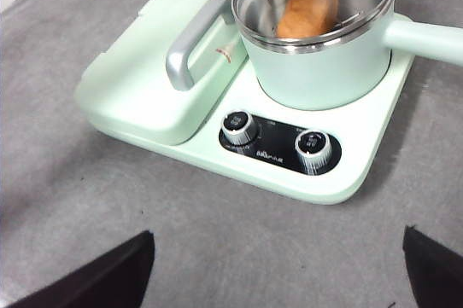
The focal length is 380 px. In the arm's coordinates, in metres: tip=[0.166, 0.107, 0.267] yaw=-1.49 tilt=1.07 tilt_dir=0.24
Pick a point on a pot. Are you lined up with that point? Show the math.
Pot: at (323, 74)
Spot straight below the gripper: below the image
Gap right in the image ≈ 0.005 m
Gap up in the image ≈ 0.226 m
Image right, in the arm's axes = (cos(yaw), sin(yaw)) = (cos(-1.49), sin(-1.49)) = (0.081, -0.997)
Image up, in the arm's axes = (-sin(yaw), cos(yaw)) = (0.997, 0.081)
Move = gap right × image right + gap up × image up = 0.005 × (0.081, -0.997) + 0.226 × (0.997, 0.081) = (0.226, 0.013) m
New position = tip + move = (0.166, 0.107) + (0.226, 0.013) = (0.392, 0.120) m
Distance to move = √(0.226² + 0.013²) = 0.226 m
Lined up (within 0.02 m)? 0.226 ≥ 0.02, so no
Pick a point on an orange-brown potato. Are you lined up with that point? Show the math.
Orange-brown potato: at (306, 9)
Spot straight below the gripper: below the image
Gap right in the image ≈ -0.002 m
Gap up in the image ≈ 0.283 m
Image right, in the arm's axes = (cos(yaw), sin(yaw)) = (cos(-1.49), sin(-1.49)) = (0.081, -0.997)
Image up, in the arm's axes = (-sin(yaw), cos(yaw)) = (0.997, 0.081)
Move = gap right × image right + gap up × image up = -0.002 × (0.081, -0.997) + 0.283 × (0.997, 0.081) = (0.282, 0.025) m
New position = tip + move = (0.166, 0.107) + (0.282, 0.025) = (0.448, 0.132) m
Distance to move = √(0.282² + 0.025²) = 0.283 m
Lined up (within 0.02 m)? 0.283 ≥ 0.02, so no
